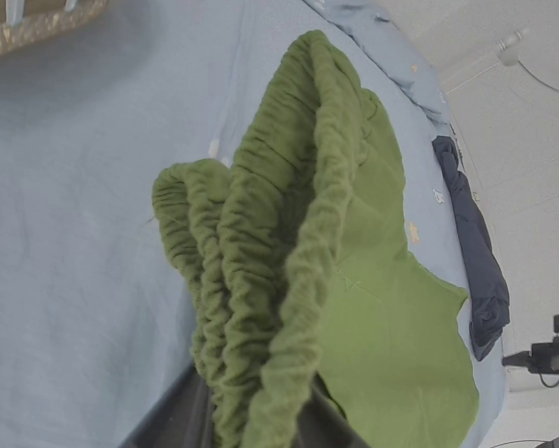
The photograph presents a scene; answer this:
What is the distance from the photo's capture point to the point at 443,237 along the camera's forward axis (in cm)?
51.6

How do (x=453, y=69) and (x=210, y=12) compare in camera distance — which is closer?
(x=210, y=12)

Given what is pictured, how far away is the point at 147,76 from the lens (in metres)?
0.168

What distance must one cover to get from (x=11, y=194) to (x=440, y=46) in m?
1.957

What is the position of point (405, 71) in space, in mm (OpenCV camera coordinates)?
(362, -417, 669)

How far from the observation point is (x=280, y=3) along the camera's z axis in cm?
37.8

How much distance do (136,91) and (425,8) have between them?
1.932m

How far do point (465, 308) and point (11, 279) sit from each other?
67.6cm

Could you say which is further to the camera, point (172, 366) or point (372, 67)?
point (372, 67)

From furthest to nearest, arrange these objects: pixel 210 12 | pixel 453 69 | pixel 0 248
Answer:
pixel 453 69 → pixel 210 12 → pixel 0 248

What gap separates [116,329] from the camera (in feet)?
0.381

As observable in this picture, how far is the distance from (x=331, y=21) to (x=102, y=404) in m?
0.698

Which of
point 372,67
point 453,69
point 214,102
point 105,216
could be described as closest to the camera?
point 105,216

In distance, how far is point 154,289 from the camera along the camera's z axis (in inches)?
5.32

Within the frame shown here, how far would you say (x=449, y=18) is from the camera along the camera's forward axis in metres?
1.290

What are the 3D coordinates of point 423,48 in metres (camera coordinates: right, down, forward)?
(0.934, -1.069, 1.427)

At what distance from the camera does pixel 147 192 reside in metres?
0.147

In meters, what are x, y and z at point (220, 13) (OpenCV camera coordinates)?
(-0.061, -0.242, 0.256)

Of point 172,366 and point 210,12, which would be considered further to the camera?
point 210,12

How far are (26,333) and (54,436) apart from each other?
5.1cm

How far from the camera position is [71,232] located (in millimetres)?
113

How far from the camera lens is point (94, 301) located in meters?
0.113

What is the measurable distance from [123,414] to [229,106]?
227mm
